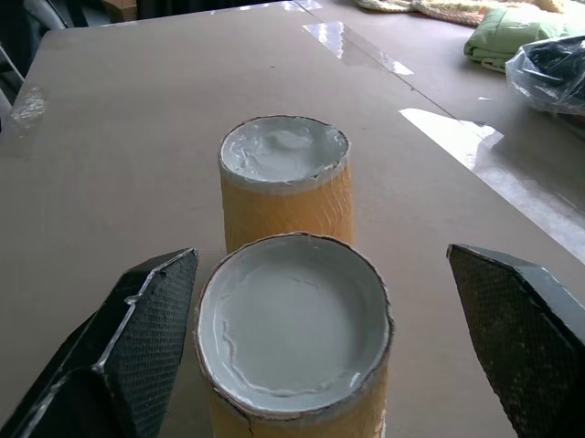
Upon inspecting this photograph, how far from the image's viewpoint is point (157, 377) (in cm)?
7.4

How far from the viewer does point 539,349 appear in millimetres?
64

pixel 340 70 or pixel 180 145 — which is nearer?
pixel 180 145

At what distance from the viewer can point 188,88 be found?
0.38 metres

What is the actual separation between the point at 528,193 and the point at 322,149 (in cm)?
17.7

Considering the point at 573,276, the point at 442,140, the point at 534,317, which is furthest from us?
the point at 442,140

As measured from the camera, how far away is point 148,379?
0.227ft

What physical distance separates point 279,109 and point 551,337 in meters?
0.31

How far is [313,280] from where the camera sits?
9.7cm

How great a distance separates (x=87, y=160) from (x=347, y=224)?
9.60 inches

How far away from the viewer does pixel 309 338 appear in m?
0.09

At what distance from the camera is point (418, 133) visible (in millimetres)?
303

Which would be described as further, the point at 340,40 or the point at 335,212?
the point at 340,40

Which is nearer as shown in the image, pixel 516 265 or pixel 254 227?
pixel 516 265

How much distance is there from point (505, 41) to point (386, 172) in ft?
0.82

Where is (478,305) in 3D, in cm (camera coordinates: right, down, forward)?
(4.6, 2.1, 8.5)

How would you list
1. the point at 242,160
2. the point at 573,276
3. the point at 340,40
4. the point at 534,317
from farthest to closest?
the point at 340,40 > the point at 573,276 > the point at 242,160 > the point at 534,317

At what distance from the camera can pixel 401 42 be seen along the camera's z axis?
1.507ft

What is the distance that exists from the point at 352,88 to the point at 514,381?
1.125 feet

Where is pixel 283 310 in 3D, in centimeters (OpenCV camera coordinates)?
(-0.1, 2.3, 9.1)

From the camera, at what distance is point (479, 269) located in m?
0.09

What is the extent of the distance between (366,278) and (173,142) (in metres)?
0.26

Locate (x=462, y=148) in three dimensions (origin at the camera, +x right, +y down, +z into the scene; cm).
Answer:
(13.9, -5.5, 28.4)
